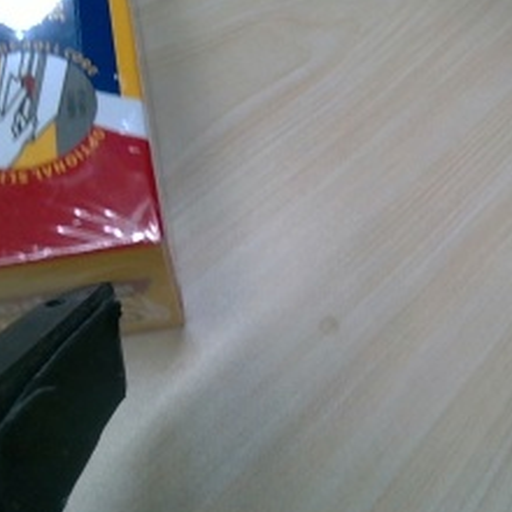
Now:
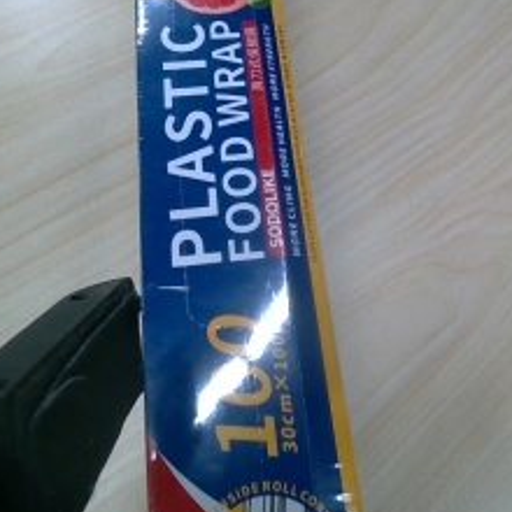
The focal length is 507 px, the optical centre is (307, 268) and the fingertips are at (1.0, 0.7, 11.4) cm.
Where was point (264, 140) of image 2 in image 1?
out of view
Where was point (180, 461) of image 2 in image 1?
out of view
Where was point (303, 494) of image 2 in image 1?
[67, 52]
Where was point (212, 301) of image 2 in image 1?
out of view
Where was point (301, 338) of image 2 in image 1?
out of view
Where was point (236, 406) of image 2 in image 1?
out of view
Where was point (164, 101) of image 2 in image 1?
out of view
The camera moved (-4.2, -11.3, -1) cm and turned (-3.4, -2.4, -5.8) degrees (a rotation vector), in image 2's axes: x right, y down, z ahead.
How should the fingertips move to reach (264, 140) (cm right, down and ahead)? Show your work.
Same point in image 1: out of view, so can't triangulate
Estimated depth ≈ 15.0 cm
Right of the camera = (x - centre x) · depth / focal length = (264 - 307) · 15.0 / 507 = -1.3 cm
Down from the camera = (y - centre y) · depth / focal length = (140 - 268) · 15.0 / 507 = -3.8 cm
Offset = (right, down, depth) - fingertips = (-1.3, -3.8, 15.0) - (1.0, 0.7, 11.4) = (-2.3, -4.5, 3.6) cm
Would closing now pinch that exact spot? no
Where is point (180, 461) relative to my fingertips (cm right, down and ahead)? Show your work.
Same point in image 1: out of view, so can't triangulate
Estimated depth ≈ 11.9 cm
Right of the camera = (x - centre x) · depth / focal length = (180 - 307) · 11.9 / 507 = -3.0 cm
Down from the camera = (y - centre y) · depth / focal length = (461 - 268) · 11.9 / 507 = 4.5 cm
Offset = (right, down, depth) - fingertips = (-3.0, 4.5, 11.9) - (1.0, 0.7, 11.4) = (-4.0, 3.8, 0.5) cm
Would closing now pinch that exact spot? no
